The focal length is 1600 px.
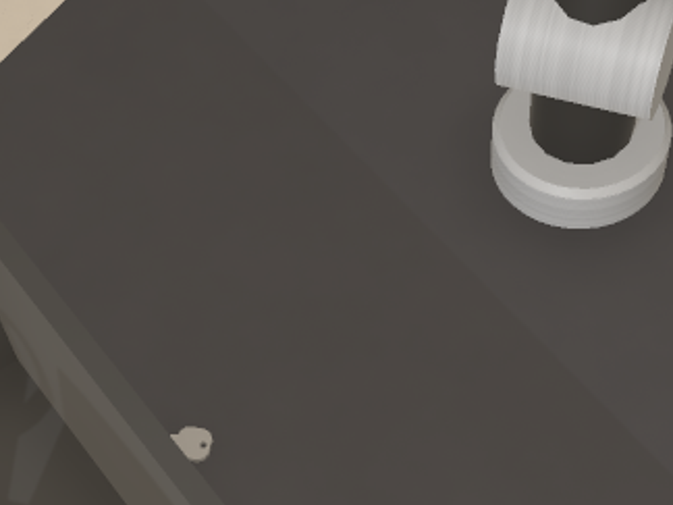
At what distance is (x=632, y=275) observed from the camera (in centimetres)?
87.8

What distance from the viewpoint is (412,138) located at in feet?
3.081

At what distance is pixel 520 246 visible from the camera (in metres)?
0.892

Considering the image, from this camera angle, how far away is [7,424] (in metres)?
0.843
